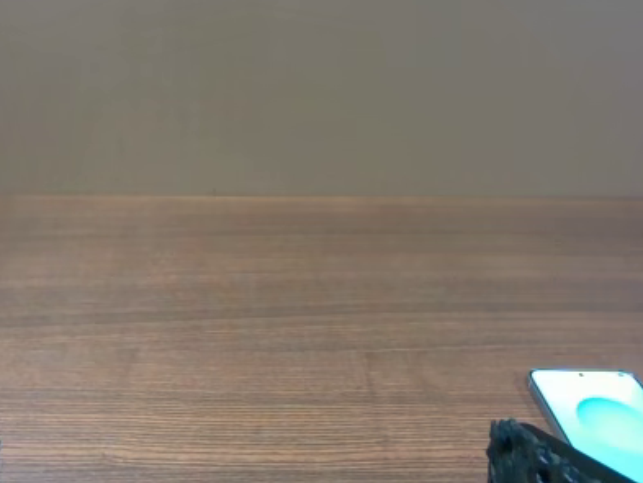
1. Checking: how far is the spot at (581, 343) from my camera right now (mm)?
419 mm
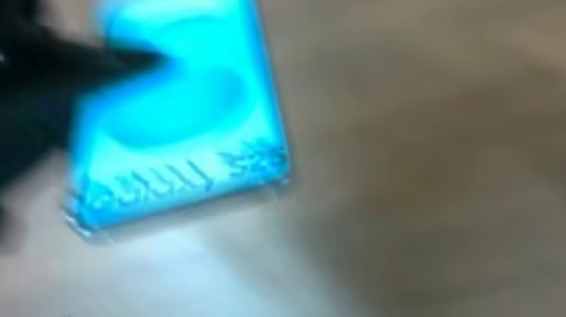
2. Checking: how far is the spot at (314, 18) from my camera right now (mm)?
508 mm
